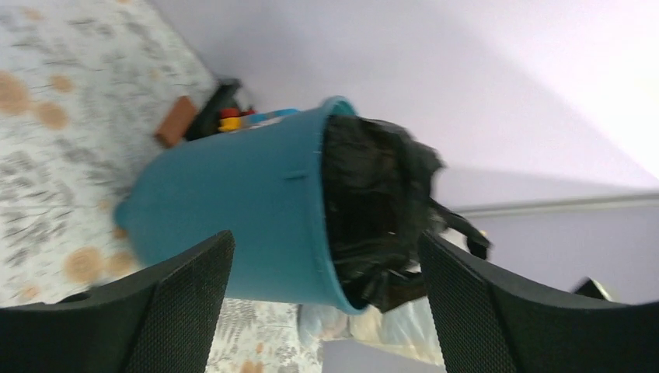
I need to know which is nearer the camera, the spot at pixel column 210, row 299 or the spot at pixel column 356, row 85.
Answer:
the spot at pixel column 210, row 299
How far into the scene is the spot at pixel column 481, row 30, counting from the camera?
Answer:
about 0.488 meters
Which one is deeper in the image, the spot at pixel column 58, row 41 or the spot at pixel column 639, row 132?
Answer:
the spot at pixel column 639, row 132
Measure the straight-line distance from the spot at pixel column 639, row 132 to the spot at pixel column 356, row 85.
Answer:
about 0.591 meters
How far does the spot at pixel column 241, row 287 lie from the point of view of this shot?
Answer:
about 0.352 meters
